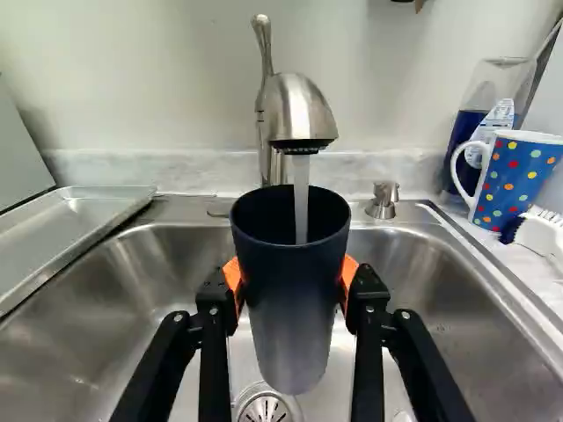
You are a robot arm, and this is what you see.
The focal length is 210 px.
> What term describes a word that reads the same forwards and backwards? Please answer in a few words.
It is a palindrome.
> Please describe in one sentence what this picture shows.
A gripper with black and orange fingers holds a dark tumbler beneath a running faucet over a stainless steel sink, with a few other household items placed around it.
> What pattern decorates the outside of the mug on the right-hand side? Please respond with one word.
Dots
> Let me know how far beyond the sink basin at <440, 290> the metal tray at <88, 211> sits along the viewing direction. Report lengths in inches.
Depth difference is 4.0 inches.
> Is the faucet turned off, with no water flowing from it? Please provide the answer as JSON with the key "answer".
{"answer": "no"}
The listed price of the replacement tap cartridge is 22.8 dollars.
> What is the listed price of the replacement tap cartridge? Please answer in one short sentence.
The listed price is 22.8 dollars.
